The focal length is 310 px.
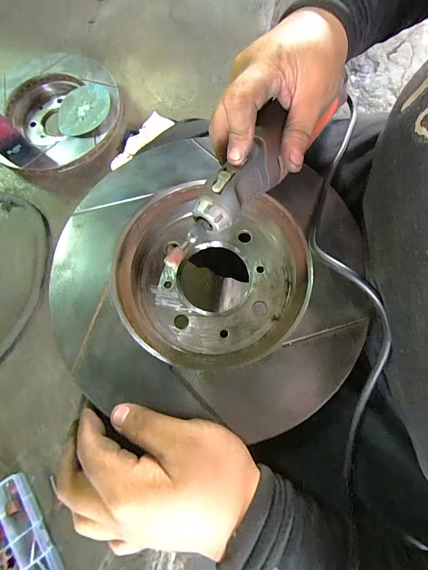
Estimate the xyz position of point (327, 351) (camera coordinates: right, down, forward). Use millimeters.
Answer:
(85, 48, 232)

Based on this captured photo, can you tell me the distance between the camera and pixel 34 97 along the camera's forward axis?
585 mm

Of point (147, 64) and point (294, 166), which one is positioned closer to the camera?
point (294, 166)

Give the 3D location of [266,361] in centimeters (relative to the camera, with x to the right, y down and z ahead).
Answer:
(3.9, 5.4, 23.3)

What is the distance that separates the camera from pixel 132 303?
0.266 m

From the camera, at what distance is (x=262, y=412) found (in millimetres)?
227

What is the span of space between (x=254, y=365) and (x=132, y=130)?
0.518 m

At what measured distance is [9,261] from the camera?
535 mm

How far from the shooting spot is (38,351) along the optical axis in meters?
0.520

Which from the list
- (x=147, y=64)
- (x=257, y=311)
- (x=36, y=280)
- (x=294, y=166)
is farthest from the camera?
(x=147, y=64)

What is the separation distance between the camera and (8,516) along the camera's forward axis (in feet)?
1.505

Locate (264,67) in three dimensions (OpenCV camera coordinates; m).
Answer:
(0.031, -0.132, 0.172)

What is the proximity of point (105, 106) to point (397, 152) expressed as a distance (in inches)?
20.98

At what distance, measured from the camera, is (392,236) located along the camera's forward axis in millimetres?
163

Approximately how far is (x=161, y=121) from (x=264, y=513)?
0.600m

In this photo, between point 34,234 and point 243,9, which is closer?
point 34,234

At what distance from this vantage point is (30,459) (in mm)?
481

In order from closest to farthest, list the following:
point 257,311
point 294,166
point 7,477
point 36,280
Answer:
point 294,166 < point 257,311 < point 7,477 < point 36,280

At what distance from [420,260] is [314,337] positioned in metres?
0.110

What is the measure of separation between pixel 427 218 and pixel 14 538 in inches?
22.95

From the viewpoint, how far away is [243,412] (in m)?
0.227

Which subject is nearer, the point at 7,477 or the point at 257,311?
the point at 257,311

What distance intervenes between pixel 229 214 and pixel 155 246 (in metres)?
0.117
